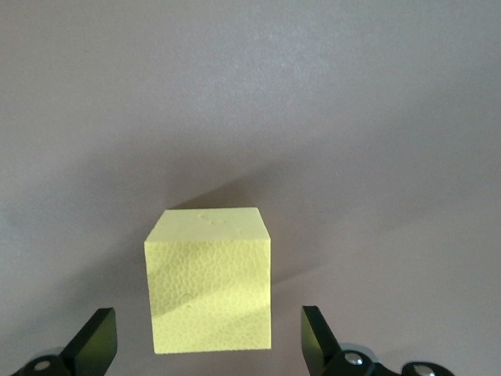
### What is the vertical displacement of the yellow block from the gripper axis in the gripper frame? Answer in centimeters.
up by 3.0 cm

